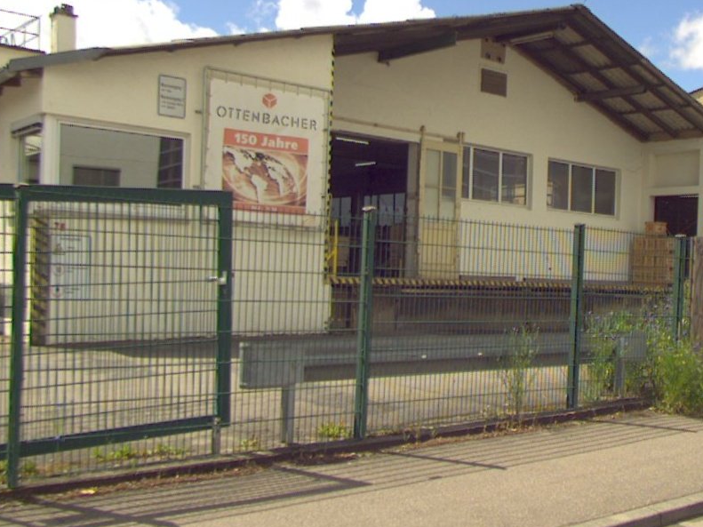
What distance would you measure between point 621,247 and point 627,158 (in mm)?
2336

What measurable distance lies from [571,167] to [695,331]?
56.7 ft

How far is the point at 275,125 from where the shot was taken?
14.4 metres

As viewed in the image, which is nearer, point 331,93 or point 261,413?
point 261,413

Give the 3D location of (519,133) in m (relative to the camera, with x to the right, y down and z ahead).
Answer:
(4.04, -3.00, 20.94)

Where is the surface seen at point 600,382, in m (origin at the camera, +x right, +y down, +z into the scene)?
(2.52, 1.16, 8.74)

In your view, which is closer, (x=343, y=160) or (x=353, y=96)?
(x=353, y=96)

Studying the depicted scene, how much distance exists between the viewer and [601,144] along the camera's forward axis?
22.8m

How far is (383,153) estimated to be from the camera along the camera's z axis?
2840 cm

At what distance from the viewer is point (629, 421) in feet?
25.7

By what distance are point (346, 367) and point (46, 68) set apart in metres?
7.68

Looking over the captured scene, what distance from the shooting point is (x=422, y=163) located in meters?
19.1

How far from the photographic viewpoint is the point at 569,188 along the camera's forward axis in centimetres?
2219

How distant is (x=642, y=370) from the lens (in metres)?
9.22

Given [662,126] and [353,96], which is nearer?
[353,96]

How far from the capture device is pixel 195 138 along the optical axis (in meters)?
13.8

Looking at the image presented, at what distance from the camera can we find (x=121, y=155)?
19130 mm

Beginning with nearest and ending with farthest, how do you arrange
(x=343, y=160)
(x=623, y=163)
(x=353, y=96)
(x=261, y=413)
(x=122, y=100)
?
(x=261, y=413) → (x=122, y=100) → (x=353, y=96) → (x=623, y=163) → (x=343, y=160)

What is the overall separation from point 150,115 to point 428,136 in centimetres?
748

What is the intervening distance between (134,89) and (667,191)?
15610 millimetres

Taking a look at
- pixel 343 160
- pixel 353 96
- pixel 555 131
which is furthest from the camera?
pixel 343 160

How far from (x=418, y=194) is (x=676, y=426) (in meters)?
11.8

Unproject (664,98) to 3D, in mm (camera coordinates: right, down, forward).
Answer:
(7859, -3985, 21657)
